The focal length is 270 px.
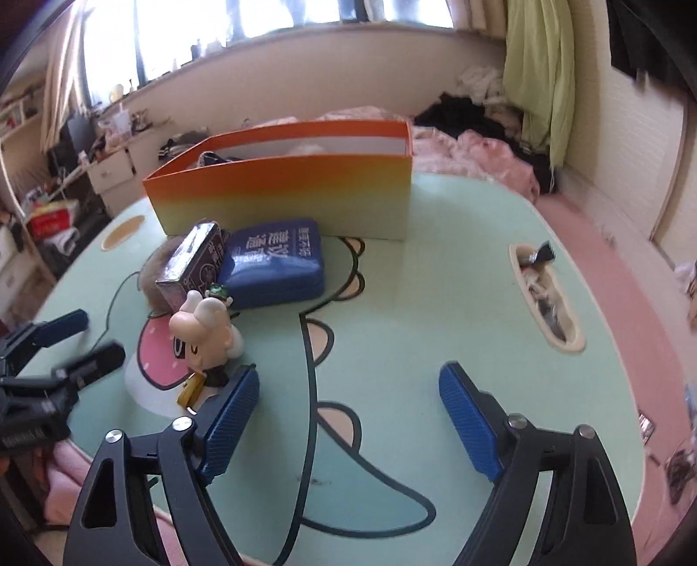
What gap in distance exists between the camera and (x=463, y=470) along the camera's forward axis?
0.287 feet

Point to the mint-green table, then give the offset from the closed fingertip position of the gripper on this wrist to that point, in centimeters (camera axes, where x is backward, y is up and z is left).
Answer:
(414, 305), offset (-2.4, 3.0, -3.8)

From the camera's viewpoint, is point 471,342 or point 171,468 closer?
point 171,468

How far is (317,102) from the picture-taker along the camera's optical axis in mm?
1054

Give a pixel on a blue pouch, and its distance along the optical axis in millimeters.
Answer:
(275, 266), 150 millimeters

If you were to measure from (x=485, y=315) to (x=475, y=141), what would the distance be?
2.050ft

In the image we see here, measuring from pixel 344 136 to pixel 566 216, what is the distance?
75.1cm

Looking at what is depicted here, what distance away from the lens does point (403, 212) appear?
17.4 centimetres

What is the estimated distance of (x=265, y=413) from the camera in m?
0.11

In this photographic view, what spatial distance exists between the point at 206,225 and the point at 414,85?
1304 millimetres

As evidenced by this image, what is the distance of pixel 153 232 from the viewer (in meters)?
0.24

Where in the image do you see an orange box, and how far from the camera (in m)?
[283, 198], 0.178 m

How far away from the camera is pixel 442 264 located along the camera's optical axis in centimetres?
17.7

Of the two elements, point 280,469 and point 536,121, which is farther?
point 536,121

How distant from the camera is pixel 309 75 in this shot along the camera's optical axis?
3.135 ft

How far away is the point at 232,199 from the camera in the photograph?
0.601 feet

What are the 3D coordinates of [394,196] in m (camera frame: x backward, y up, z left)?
(-0.165, 0.064, -0.031)

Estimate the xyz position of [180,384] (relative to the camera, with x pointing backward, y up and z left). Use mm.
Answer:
(-121, -50, 92)

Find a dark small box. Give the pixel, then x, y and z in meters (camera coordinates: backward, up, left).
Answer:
(192, 261), at (-0.130, 0.018, 0.085)

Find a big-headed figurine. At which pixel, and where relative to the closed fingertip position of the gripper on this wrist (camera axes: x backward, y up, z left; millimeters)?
[205, 331], offset (24, 20, 63)

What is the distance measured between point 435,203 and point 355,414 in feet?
0.68

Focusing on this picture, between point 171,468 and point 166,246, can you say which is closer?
point 171,468
